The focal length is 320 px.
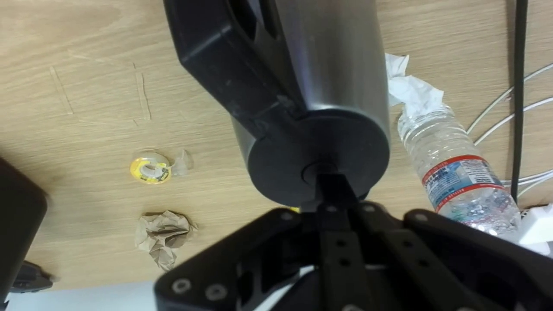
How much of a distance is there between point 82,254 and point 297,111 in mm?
701

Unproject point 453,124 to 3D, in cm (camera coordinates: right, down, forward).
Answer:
(19.1, -3.5, 34.1)

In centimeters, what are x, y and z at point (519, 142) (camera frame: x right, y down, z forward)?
(31.7, -1.9, 41.3)

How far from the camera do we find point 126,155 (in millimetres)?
448

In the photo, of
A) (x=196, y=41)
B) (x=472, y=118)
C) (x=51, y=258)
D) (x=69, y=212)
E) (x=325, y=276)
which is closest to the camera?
(x=325, y=276)

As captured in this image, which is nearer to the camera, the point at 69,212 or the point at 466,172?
the point at 466,172

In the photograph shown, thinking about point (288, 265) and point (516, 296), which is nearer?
point (516, 296)

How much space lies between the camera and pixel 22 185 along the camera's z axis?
18.32 inches

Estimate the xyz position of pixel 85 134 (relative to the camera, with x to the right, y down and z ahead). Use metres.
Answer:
(-0.250, -0.030, 0.416)

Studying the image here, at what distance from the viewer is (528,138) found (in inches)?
16.63

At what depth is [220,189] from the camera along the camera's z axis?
513 mm

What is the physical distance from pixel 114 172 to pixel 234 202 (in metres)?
0.192

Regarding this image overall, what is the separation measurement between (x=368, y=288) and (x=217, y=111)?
344mm

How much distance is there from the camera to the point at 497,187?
280 millimetres

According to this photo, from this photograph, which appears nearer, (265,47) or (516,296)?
(516,296)

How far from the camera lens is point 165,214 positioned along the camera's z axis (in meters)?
0.546

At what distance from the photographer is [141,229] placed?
55.7 cm

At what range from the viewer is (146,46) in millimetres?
328

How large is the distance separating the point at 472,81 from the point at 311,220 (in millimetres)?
331

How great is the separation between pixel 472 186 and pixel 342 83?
20.3 cm

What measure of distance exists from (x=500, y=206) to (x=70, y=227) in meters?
0.658

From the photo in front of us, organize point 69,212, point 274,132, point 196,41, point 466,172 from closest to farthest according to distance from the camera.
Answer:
1. point 196,41
2. point 274,132
3. point 466,172
4. point 69,212

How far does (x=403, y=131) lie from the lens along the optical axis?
0.378 metres
